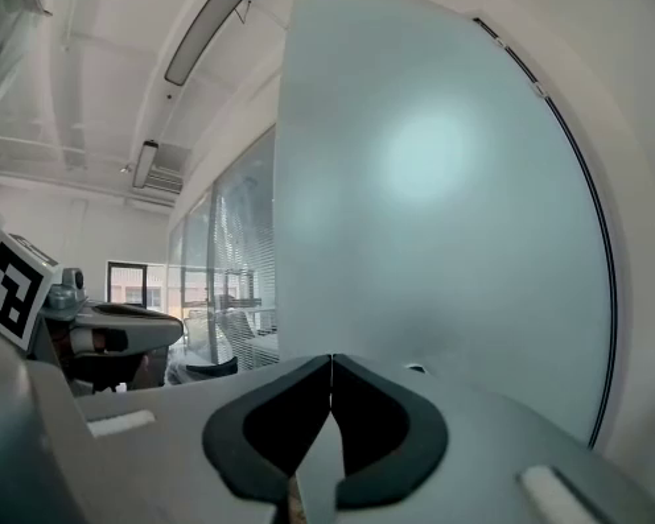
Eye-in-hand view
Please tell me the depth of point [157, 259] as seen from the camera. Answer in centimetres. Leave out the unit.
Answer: 302.4
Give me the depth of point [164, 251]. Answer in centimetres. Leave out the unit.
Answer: 313.1
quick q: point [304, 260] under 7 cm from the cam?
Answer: No
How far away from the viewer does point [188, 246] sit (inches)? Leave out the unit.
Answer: 85.9
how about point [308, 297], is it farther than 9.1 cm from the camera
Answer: Yes
